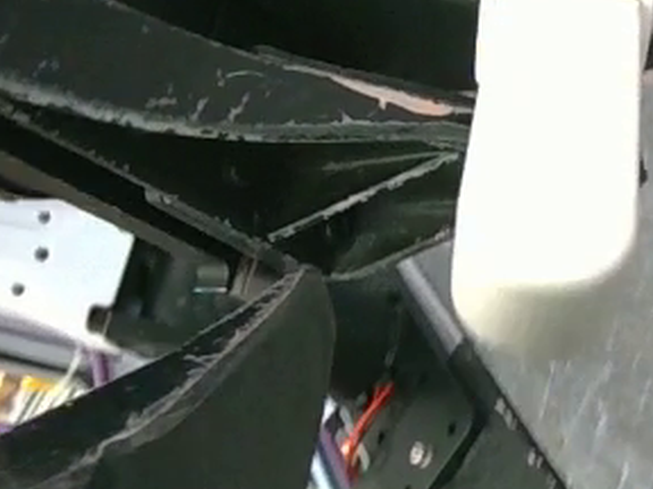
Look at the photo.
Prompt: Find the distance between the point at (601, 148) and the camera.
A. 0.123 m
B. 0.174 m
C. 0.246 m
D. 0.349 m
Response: A. 0.123 m

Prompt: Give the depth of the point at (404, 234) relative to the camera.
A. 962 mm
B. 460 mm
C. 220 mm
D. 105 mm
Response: C. 220 mm

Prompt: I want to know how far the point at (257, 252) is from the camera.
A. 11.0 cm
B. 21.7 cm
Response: B. 21.7 cm

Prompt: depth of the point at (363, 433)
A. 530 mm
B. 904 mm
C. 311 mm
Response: A. 530 mm

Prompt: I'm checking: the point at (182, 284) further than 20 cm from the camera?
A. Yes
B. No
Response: A. Yes

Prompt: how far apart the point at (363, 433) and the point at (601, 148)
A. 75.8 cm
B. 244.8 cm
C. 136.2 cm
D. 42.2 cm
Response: D. 42.2 cm

